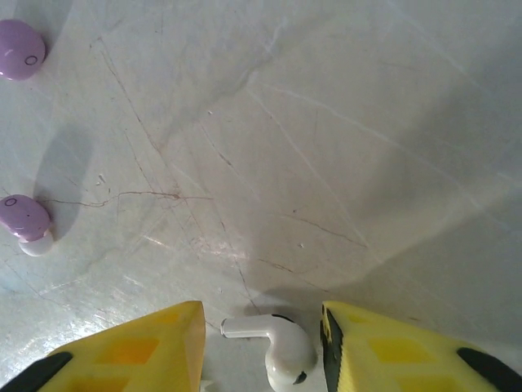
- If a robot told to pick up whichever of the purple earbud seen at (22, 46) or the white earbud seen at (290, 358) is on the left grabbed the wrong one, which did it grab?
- The white earbud.
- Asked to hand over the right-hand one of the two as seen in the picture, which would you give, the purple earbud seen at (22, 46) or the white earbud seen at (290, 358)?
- The white earbud.
